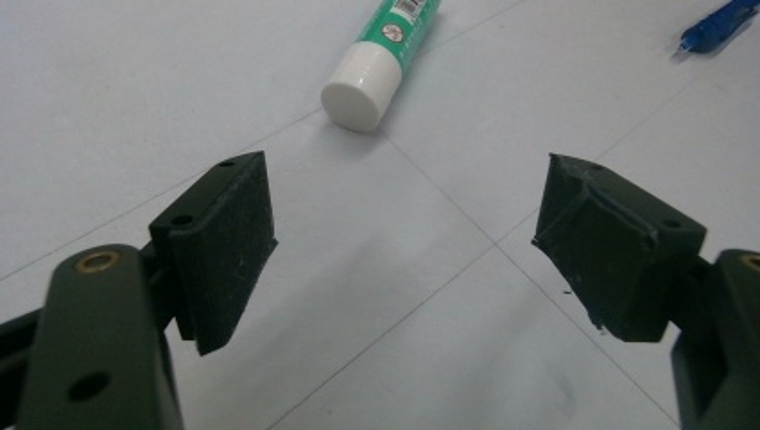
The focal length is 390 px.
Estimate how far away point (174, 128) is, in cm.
16.4
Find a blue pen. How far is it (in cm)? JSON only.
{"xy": [705, 36], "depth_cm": 18.7}
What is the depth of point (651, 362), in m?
0.122
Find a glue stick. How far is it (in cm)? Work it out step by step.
Pixel: (362, 85)
Opposite edges: (353, 43), (403, 70)
Size in the image = sqrt((403 - 353)^2 + (70 - 43)^2) = 57 px
True size: about 2.3 cm
Distance = focal length * true size / size in the image = 390 * 2.3 / 57 = 15.7 cm
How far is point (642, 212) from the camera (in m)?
0.074
